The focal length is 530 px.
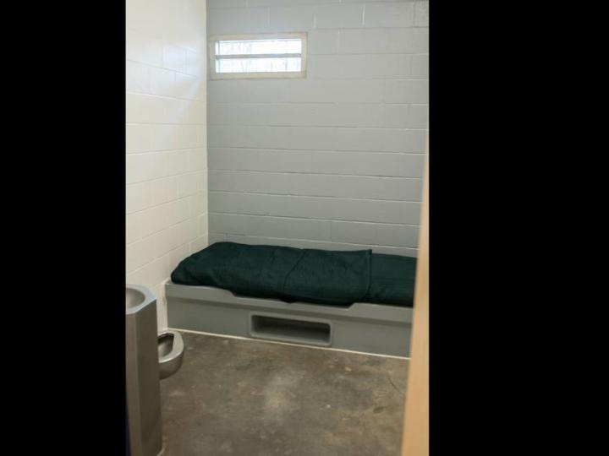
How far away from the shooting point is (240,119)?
3.83m

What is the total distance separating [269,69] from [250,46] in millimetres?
213

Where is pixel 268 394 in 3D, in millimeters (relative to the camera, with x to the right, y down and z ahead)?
(-181, 840, 2670)

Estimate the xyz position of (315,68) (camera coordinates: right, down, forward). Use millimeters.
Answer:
(73, -1100, 3682)

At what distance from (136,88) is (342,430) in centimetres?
200

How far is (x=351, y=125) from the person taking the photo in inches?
146

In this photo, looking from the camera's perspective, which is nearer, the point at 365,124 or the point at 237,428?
the point at 237,428

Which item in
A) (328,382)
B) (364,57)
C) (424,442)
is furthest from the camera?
(364,57)

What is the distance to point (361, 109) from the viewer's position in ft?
12.1

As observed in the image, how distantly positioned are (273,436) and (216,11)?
286cm

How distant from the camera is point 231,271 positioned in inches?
127

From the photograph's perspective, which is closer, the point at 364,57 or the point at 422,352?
the point at 422,352

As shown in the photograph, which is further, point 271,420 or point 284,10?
point 284,10

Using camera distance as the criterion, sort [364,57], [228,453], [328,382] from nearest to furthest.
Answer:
[228,453] → [328,382] → [364,57]

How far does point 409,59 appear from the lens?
3.56 meters

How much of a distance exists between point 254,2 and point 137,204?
1.72m

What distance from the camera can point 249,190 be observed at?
3.91 m

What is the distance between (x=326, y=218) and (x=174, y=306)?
49.2 inches

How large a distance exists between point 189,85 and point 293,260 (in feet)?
4.42

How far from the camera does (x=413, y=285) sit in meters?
3.15

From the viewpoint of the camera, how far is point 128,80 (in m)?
2.68

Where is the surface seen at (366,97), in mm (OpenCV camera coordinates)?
(423, -891, 3655)

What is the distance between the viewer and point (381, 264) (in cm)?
349
